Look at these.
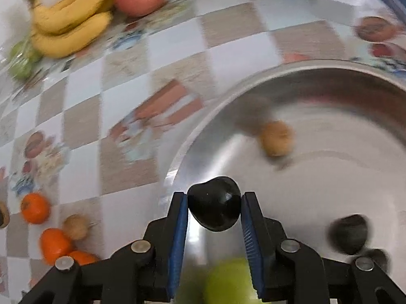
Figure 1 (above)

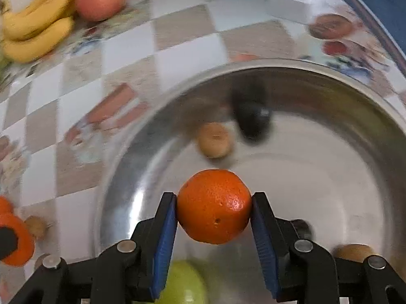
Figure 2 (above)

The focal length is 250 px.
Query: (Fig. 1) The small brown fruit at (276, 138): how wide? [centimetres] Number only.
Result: 2.4
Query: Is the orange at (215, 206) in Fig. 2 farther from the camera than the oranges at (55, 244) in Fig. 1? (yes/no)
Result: No.
